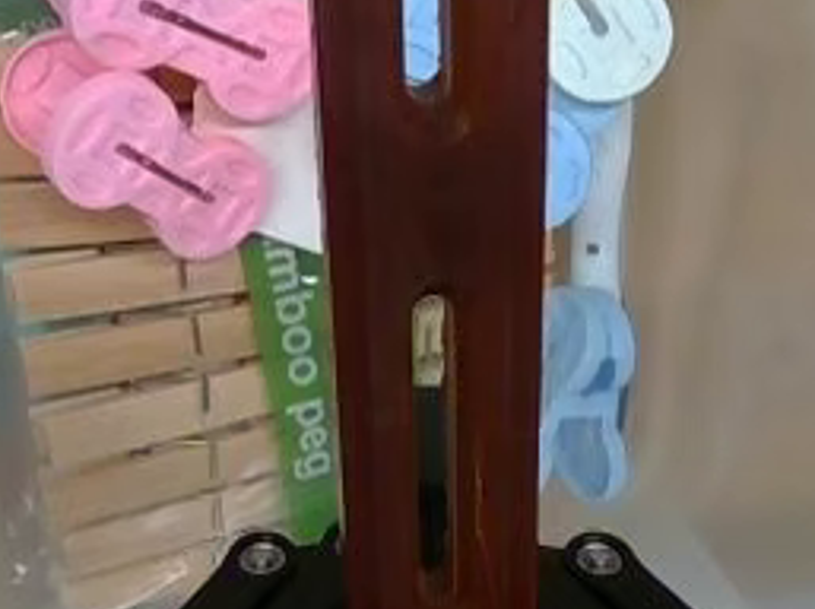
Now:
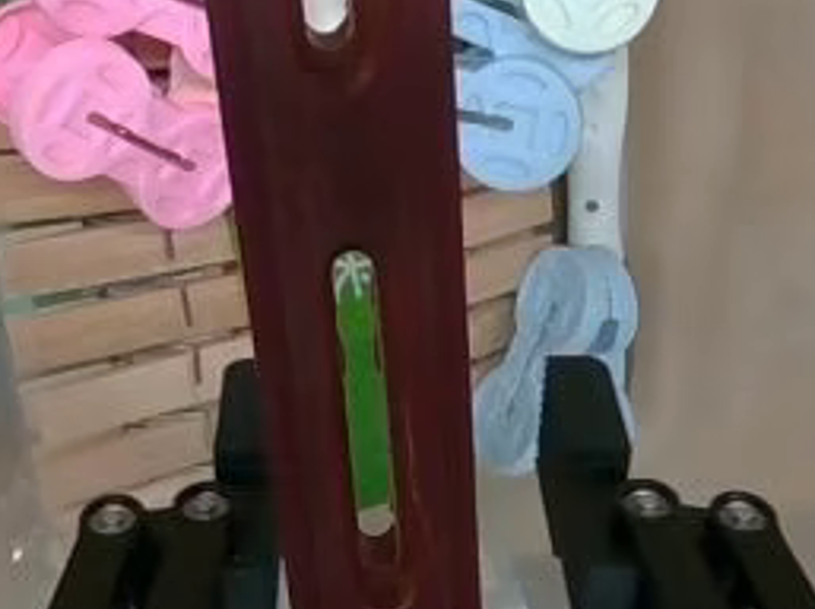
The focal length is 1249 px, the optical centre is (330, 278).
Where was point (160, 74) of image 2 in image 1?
[185, 108]
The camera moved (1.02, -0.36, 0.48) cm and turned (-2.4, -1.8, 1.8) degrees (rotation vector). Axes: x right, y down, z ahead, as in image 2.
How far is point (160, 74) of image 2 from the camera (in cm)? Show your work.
In image 1: (185, 108)
Lens distortion: small
Without the rotation = (185, 108) rotated by (2.4, 1.8, -1.8) degrees = (218, 59)
Parallax in x = 218 - 160 = 58 px
Pixels from centre = 218 - 330 = -112 px
Depth = (focal length * move right - pixels from centre * move ahead) / parallax = (1249 * 1.02 - (-112) * 0.48) / 58 = (1273.98 - (-53.76)) / 58 = 1327.74 / 58 = 22.9 cm
